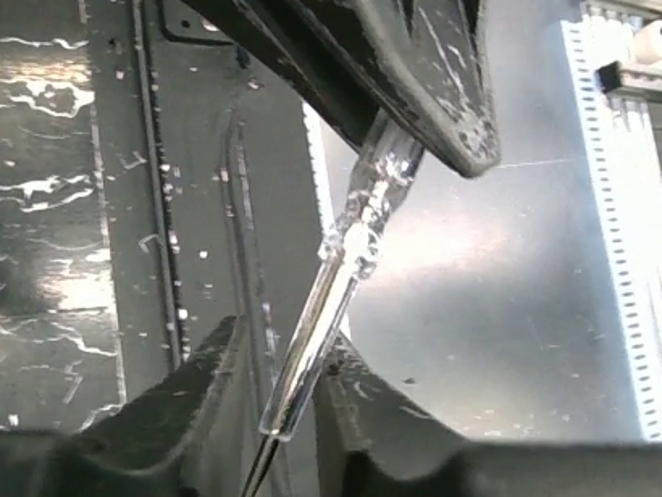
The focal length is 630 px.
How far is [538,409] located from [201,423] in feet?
1.776

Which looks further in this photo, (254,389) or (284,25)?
(254,389)

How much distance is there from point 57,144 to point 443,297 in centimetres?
32.2

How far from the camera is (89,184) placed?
393 mm

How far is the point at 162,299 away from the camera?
407mm

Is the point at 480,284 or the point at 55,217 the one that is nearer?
the point at 55,217

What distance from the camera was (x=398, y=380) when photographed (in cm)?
49.3

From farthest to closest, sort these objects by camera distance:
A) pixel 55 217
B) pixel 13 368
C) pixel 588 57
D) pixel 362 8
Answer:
pixel 588 57
pixel 55 217
pixel 13 368
pixel 362 8

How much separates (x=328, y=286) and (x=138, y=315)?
30.3 centimetres

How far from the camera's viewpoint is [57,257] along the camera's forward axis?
0.374m

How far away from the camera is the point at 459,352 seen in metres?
0.533

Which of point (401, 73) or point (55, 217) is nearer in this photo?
point (401, 73)

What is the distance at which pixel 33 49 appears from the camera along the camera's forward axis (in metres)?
0.388

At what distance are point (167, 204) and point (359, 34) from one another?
328mm

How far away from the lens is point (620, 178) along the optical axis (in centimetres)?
70.3

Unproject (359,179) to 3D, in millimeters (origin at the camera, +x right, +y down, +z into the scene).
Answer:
(6, -14, 130)

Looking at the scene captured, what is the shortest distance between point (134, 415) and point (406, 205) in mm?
457

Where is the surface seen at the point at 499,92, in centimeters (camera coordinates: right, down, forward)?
(16.2, -15.0, 62.0)

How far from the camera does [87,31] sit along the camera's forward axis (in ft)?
1.351

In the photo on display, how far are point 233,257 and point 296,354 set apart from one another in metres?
0.324

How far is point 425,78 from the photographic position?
0.126 meters

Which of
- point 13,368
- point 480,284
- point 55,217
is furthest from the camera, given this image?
point 480,284

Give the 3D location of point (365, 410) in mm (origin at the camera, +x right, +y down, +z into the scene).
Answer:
(5, 23, 91)
